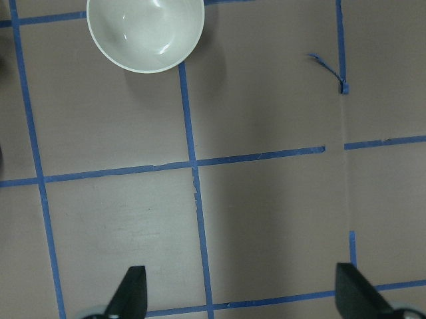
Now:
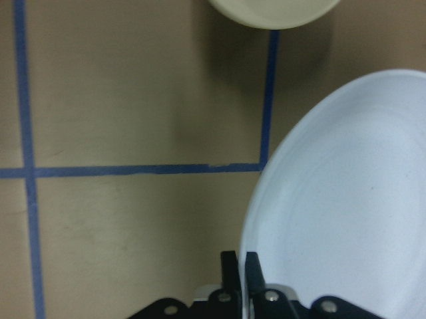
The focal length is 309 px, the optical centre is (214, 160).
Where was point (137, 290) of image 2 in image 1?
[115, 258]
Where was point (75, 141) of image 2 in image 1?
[65, 158]
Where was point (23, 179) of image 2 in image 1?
[37, 184]
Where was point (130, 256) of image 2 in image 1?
[107, 233]
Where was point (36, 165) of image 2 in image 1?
[44, 175]
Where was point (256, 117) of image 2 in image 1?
[181, 128]
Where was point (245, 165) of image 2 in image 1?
[179, 163]
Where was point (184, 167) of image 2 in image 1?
[136, 168]
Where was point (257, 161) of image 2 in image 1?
[188, 159]
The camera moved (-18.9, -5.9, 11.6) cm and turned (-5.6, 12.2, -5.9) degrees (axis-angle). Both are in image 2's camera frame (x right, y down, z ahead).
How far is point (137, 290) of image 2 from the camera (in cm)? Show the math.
Same point in image 1: (115, 258)
Lens distortion: small
Without the rotation = (115, 258) rotated by (5.6, -12.2, 5.9) degrees = (31, 219)
Shift in x = 31 - 137 = -106 px
Pixels from centre = 31 - 214 = -183 px
Depth = (focal length * move right - pixels from centre * move ahead) / shift = (309 * (-18.9) - (-183) * 11.6) / (-106) = (-5840.1 - (-2122.8)) / (-106) = -3717.3 / (-106) = 35.1 cm
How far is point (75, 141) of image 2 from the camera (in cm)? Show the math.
Same point in image 1: (65, 158)
Lens distortion: small
Without the rotation = (65, 158) rotated by (5.6, -12.2, 5.9) degrees = (-26, 104)
Shift in x = -26 - 75 = -101 px
Pixels from centre = -26 - 214 = -240 px
Depth = (focal length * move right - pixels from centre * move ahead) / shift = (309 * (-18.9) - (-240) * 11.6) / (-101) = (-5840.1 - (-2784)) / (-101) = -3056.1 / (-101) = 30.3 cm
